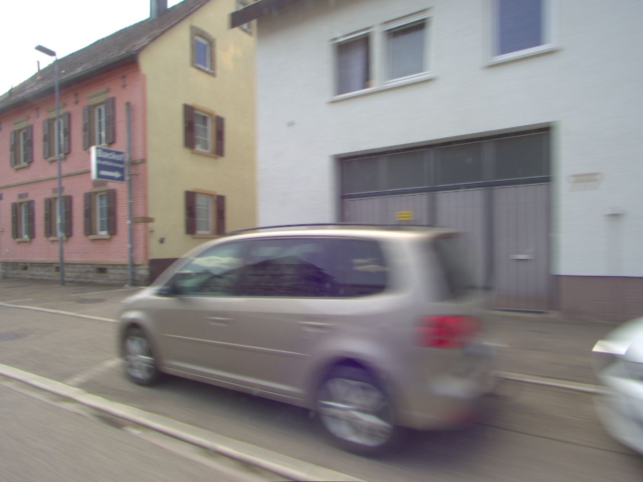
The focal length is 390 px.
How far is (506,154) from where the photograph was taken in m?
7.72

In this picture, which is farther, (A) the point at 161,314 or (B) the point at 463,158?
(B) the point at 463,158

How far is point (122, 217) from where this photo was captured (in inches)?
538

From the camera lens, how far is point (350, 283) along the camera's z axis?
3.16m

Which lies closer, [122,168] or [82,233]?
[122,168]

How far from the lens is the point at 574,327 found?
649 cm

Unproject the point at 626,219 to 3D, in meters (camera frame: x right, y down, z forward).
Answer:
(4.94, -0.34, 6.49)

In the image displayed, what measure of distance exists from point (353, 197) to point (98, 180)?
824cm

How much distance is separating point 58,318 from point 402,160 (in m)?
8.13

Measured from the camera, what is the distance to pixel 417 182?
8.55 m

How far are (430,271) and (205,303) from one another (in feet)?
6.70

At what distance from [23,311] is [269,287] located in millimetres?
8779

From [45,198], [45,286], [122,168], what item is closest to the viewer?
[122,168]

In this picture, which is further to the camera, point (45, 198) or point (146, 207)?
point (45, 198)

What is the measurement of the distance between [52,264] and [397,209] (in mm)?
14676

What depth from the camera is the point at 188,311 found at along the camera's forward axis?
379 cm

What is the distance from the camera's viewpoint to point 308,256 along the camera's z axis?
316 cm

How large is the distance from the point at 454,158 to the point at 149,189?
990 centimetres

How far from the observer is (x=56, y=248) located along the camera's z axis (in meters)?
15.8

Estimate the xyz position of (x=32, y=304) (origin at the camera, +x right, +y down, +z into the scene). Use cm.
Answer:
(-772, 162, 1037)

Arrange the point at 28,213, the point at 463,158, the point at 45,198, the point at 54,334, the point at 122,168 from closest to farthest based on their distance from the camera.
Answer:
the point at 54,334 < the point at 463,158 < the point at 122,168 < the point at 45,198 < the point at 28,213

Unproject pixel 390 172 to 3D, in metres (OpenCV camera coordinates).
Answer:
(1.54, -1.47, 8.91)

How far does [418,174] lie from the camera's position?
8580 mm
